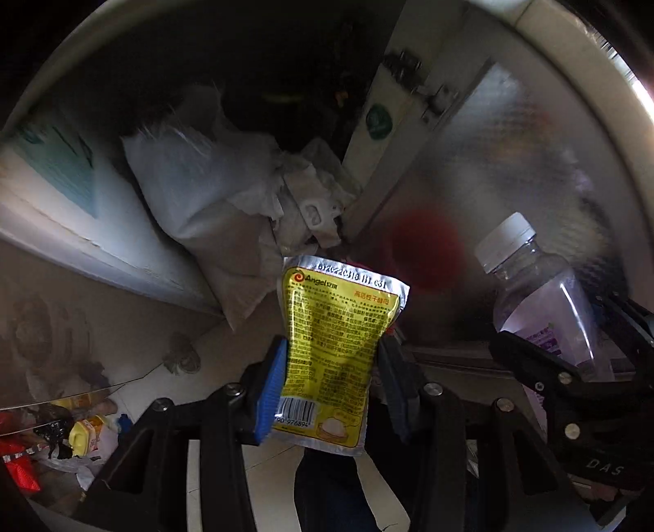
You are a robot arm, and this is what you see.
**How far away does point (265, 204) sit from the point where this was shot? Tell me briefly.**
Roughly 347 mm from the viewpoint.

**Which is farther from the spot the photo was taken from, the yellow sachet at (335, 348) or point (269, 229)? Tell me briefly.**
That would be point (269, 229).

**What's the camera-distance offset of point (418, 139) beyond point (297, 406)? Tell me briefly.**
Approximately 146 mm.

**How much deeper does point (183, 345) sit in the image than point (218, 179)? Tell me briefly.**
I'd say 365 mm.

**From the camera, how far is point (360, 417)? Tell me briefly.**
Point (360, 417) sits about 102 mm away.

**How long would a straight line from point (360, 417) to the yellow sachet at (335, 348) be? Tell me briefly.**
It's about 36 mm.

